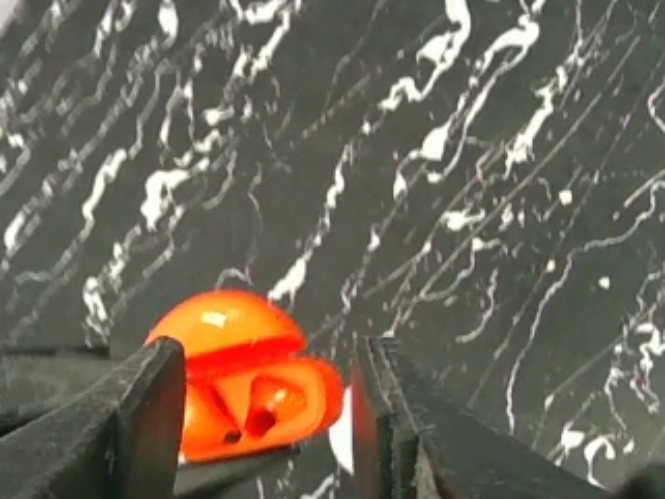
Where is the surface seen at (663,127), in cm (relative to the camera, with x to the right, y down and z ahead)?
(15.9, -5.9, 39.5)

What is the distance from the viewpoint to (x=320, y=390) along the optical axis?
20.5 centimetres

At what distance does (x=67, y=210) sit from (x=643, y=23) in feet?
1.26

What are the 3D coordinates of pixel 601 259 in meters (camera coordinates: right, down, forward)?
(0.127, 0.005, 0.387)

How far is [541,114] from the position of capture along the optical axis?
427 mm

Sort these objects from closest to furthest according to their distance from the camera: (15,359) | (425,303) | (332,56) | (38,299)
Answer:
(15,359) < (425,303) < (332,56) < (38,299)

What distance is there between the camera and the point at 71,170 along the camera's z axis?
1.890ft

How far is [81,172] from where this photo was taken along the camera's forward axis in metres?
0.57

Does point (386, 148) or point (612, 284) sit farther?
point (386, 148)

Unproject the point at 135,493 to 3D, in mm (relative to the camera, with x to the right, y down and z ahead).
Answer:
(-28, 35, 114)

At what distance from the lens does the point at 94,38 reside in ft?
2.02

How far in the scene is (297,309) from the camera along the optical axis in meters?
0.45

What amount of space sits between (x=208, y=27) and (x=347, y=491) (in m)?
0.33

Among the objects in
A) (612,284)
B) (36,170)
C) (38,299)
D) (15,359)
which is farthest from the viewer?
(36,170)

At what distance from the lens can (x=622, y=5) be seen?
42.9 centimetres

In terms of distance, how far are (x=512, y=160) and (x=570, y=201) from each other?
0.04 m

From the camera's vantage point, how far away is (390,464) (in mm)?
110

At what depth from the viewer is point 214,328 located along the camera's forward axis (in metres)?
0.20

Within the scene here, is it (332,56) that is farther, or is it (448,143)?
(332,56)

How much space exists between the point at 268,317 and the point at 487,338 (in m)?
0.22

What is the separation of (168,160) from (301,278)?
141 mm

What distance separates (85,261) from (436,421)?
47.4 centimetres

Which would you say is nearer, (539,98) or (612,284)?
(612,284)
